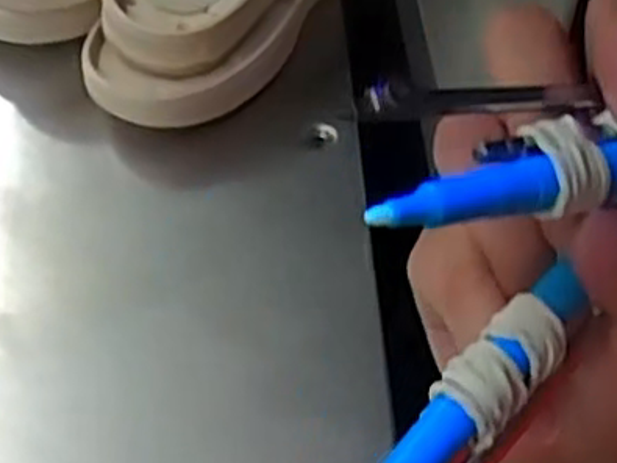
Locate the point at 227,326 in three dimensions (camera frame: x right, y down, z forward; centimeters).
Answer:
(-3.8, 4.4, 47.5)

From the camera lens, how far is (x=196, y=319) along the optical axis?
1.567 ft

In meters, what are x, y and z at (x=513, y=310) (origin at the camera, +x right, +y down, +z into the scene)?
(0.039, 0.015, 0.186)

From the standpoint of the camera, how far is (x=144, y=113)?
20.50 inches

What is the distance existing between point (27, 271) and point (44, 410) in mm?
72

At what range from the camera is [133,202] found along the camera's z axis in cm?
53.7

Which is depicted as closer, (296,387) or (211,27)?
(296,387)

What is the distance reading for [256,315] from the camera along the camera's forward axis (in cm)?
47.7

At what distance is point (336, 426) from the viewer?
0.44 metres

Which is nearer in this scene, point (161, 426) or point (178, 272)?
point (161, 426)

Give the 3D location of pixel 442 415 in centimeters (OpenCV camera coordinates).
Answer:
(2.4, 3.2, 17.5)

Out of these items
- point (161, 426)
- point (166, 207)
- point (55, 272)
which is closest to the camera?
point (161, 426)

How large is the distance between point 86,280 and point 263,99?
0.15 meters

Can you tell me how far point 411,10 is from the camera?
69.8 centimetres

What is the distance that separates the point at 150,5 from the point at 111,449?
0.23 metres

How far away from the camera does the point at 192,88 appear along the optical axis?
52.5 cm

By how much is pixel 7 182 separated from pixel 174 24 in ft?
0.38

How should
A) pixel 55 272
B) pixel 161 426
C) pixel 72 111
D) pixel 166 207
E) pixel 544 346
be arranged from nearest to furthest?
pixel 544 346
pixel 161 426
pixel 55 272
pixel 166 207
pixel 72 111

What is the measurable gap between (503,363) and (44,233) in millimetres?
359

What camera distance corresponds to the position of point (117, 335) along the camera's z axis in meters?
0.47

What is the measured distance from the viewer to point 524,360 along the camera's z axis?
18.0 centimetres

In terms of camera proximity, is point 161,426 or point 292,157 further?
point 292,157

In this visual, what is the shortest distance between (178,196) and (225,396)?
13.8 cm
